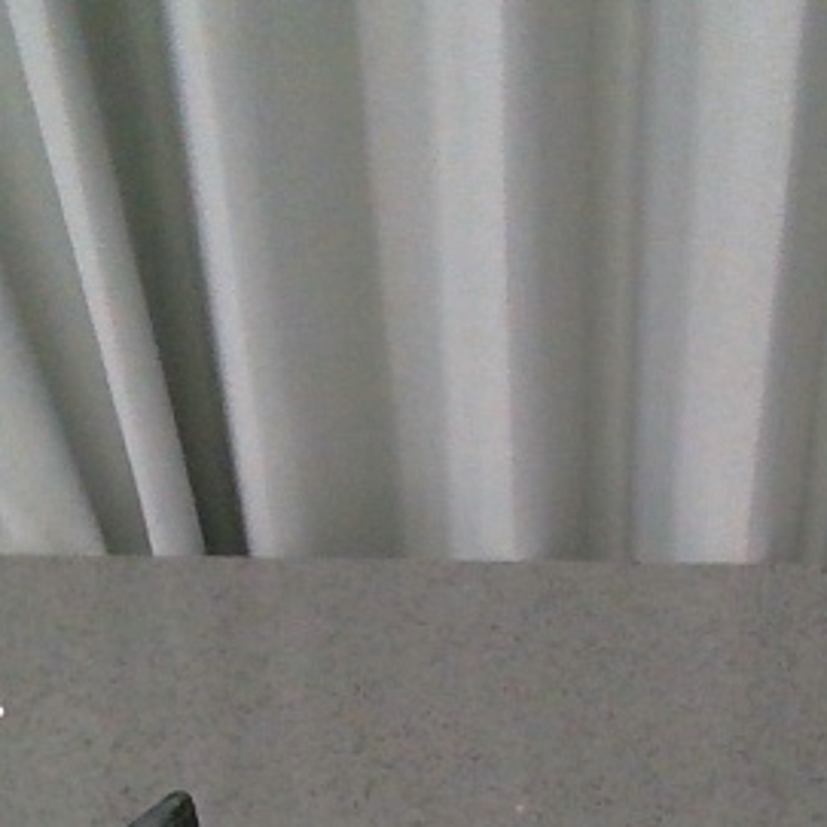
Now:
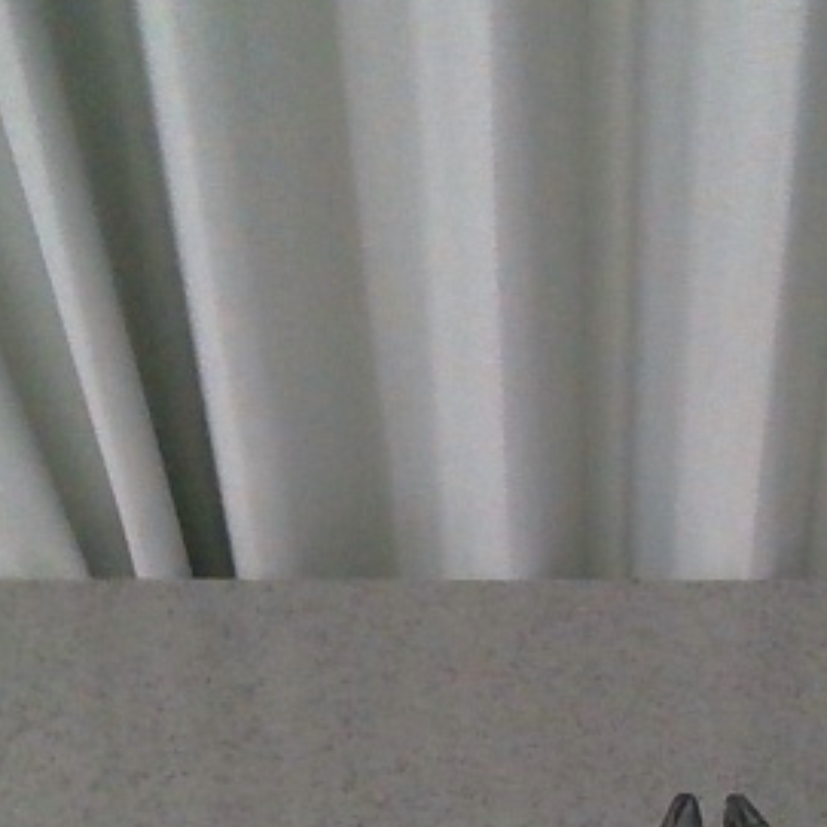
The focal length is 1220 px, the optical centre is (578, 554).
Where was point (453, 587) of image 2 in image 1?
[459, 566]
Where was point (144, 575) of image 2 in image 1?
[161, 551]
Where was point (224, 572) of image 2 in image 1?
[238, 549]
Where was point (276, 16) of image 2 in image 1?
[297, 15]
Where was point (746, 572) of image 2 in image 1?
[742, 555]
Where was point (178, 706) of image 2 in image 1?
[194, 674]
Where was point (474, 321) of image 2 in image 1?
[482, 310]
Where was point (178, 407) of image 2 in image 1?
[196, 390]
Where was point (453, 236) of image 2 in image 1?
[463, 227]
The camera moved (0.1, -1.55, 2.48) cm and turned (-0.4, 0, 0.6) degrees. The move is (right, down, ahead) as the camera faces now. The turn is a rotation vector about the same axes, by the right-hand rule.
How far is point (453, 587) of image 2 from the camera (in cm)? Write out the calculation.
Same point in image 1: (459, 566)
Lens distortion: small
With the camera's turn undone = (459, 566) rotated by (0.4, 0, -0.6) degrees = (459, 559)
Parallax in y = 559 - 587 = -28 px
Pixels from centre = 559 - 554 = 5 px
Depth = (focal length × move down - pixels from centre × move ahead) / parallax = (1220 × (-1.55) - 5 × 2.48) / (-28) = (-1891 - 12.4) / (-28) = -1903.4 / (-28) = 68.0 cm
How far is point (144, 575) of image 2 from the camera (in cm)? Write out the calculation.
Same point in image 1: (161, 551)
Lens distortion: small
With the camera's turn undone = (161, 551) rotated by (0.4, 0, -0.6) degrees = (161, 547)
Parallax in y = 547 - 575 = -28 px
Pixels from centre = 547 - 554 = -7 px
Depth = (focal length × move down - pixels from centre × move ahead) / parallax = (1220 × (-1.55) - (-7) × 2.48) / (-28) = (-1891 - (-17.36)) / (-28) = -1873.64 / (-28) = 66.9 cm
